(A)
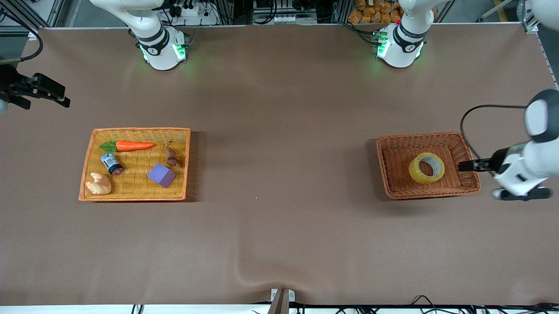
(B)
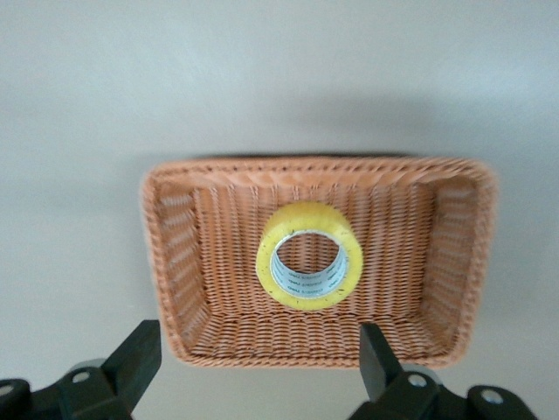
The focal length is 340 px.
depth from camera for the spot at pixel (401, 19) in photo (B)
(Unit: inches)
12.8 inches.
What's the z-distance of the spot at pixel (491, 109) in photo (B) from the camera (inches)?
13.9 inches.
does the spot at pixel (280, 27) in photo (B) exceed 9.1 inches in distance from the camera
Yes.
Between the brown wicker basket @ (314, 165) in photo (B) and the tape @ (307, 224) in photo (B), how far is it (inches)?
2.5 inches.
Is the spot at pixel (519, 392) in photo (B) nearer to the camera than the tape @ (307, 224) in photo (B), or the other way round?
The tape @ (307, 224) in photo (B).
